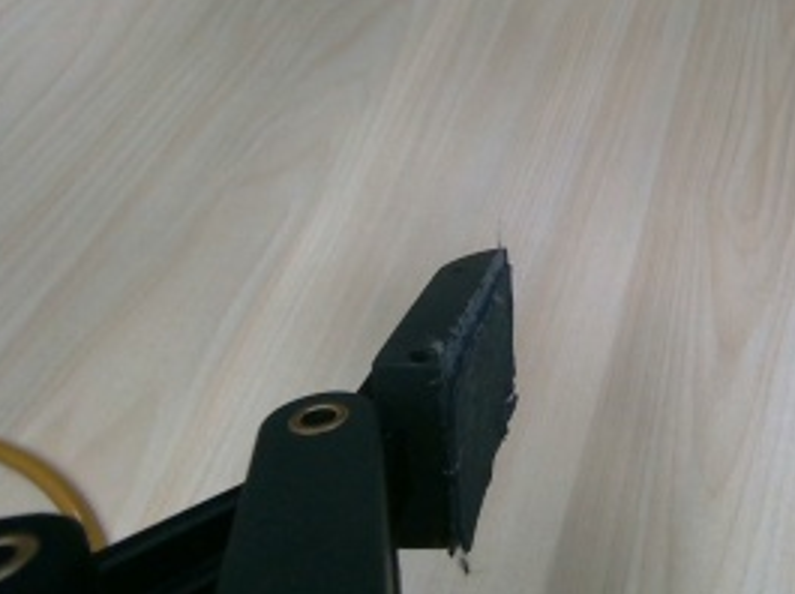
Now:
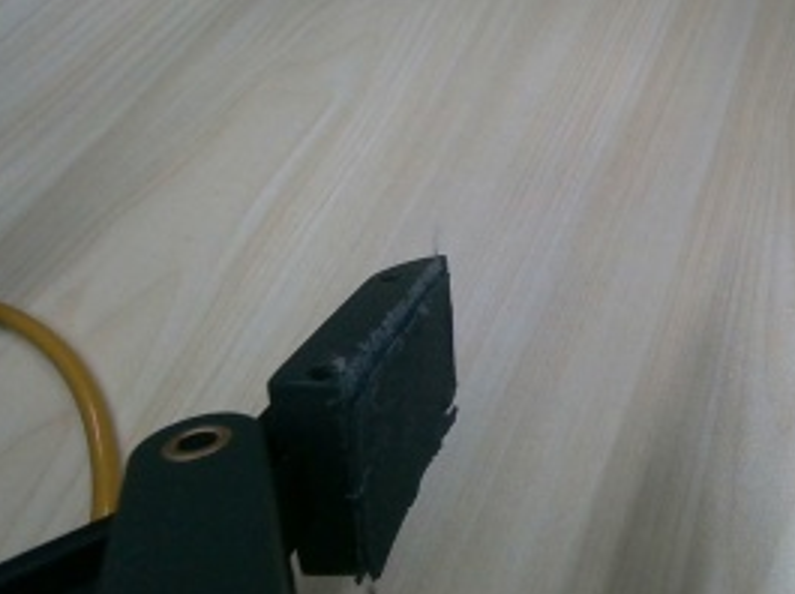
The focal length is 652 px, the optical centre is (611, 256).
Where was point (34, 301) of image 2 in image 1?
[22, 433]
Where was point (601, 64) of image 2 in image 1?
[535, 158]
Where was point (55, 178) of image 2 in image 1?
[32, 309]
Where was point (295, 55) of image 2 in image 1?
[251, 169]
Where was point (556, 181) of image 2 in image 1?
hidden
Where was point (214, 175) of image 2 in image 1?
[183, 295]
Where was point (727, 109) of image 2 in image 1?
[651, 194]
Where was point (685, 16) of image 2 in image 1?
[610, 105]
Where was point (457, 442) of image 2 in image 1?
hidden
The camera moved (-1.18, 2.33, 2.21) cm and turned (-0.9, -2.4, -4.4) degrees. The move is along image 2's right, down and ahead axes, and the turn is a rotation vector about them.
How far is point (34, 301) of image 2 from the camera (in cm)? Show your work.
Same point in image 1: (22, 433)
Lens distortion: small
Corrected for the turn = (22, 433) rotated by (0.9, 2.4, 4.4) degrees = (61, 373)
Disparity in y = 373 - 301 = 72 px
Pixels from centre = 373 - 256 = 117 px
Depth = (focal length * move down - pixels from centre * move ahead) / disparity = (652 * 2.33 - 117 * 2.21) / 72 = (1519.16 - 258.57) / 72 = 1260.59 / 72 = 17.5 cm
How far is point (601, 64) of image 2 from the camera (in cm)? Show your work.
Same point in image 1: (535, 158)
Lens distortion: small
Corrected for the turn = (535, 158) rotated by (0.9, 2.4, 4.4) degrees = (570, 143)
Disparity in y = 143 - 64 = 79 px
Pixels from centre = 143 - 256 = -113 px
Depth = (focal length * move down - pixels from centre * move ahead) / disparity = (652 * 2.33 - (-113) * 2.21) / 79 = (1519.16 - (-249.73)) / 79 = 1768.89 / 79 = 22.4 cm
